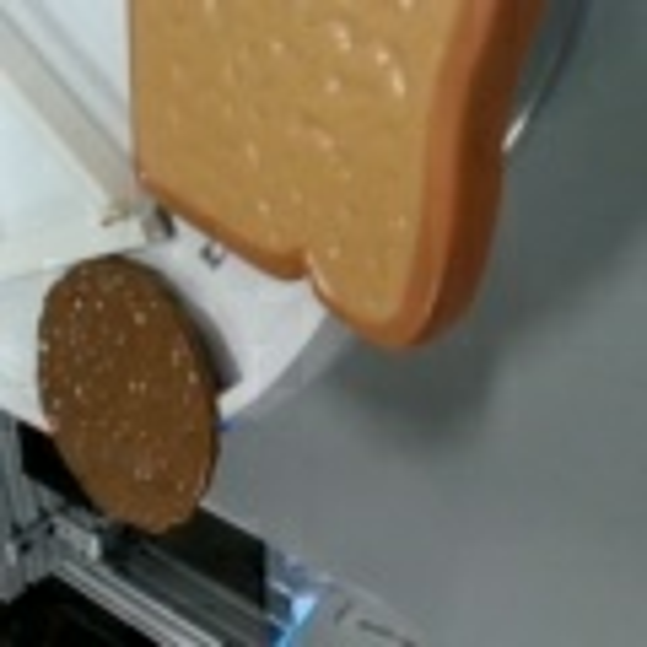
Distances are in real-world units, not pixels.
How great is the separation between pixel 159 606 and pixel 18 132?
54.9 centimetres

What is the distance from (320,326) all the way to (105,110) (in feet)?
0.220

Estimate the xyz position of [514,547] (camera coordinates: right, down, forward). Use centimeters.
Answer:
(5.5, 6.6, 27.3)

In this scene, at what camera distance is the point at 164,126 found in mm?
156

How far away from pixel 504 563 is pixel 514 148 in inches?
5.51

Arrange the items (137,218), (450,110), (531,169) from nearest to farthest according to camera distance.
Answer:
(450,110) → (137,218) → (531,169)

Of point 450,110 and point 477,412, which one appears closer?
point 450,110

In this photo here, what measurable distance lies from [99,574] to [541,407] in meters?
0.581

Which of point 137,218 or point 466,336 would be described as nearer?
point 137,218

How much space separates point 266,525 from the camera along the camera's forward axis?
35.5cm

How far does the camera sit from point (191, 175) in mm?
154

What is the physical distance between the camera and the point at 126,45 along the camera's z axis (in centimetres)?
17.3

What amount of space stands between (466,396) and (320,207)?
0.145 meters

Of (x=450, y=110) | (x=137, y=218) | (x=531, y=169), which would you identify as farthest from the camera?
(x=531, y=169)

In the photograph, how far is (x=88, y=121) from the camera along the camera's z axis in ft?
0.569

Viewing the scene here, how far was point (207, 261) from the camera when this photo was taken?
18.7 centimetres

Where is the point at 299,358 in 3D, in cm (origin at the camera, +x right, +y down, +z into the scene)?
(-1.1, 0.2, 17.0)

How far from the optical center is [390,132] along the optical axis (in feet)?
0.383

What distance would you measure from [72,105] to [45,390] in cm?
9.0

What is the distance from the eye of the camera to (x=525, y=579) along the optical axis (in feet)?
0.902

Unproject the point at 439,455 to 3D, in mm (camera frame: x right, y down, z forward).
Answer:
(31, 37, 281)

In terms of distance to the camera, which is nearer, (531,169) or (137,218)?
(137,218)

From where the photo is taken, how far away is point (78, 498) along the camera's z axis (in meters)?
0.402
